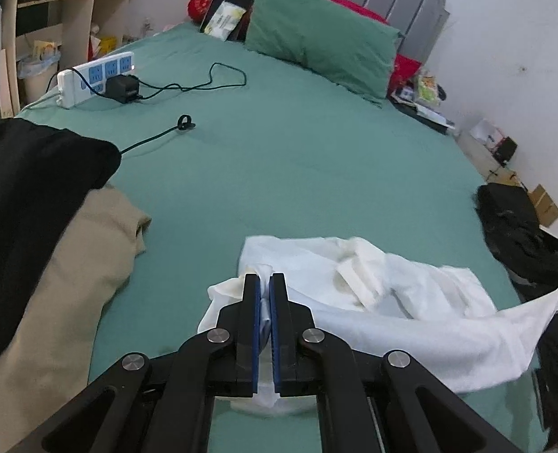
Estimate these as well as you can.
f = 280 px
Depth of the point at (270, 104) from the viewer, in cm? Roughly 60.5 centimeters
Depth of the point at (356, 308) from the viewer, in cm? Roughly 28.9 centimeters
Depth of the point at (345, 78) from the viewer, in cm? Roughly 95.8 centimeters
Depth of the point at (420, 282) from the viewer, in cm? Roughly 33.6 centimeters
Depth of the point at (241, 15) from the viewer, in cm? Roughly 90.3 centimeters
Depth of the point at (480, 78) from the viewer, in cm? Roughly 146.1 centimeters
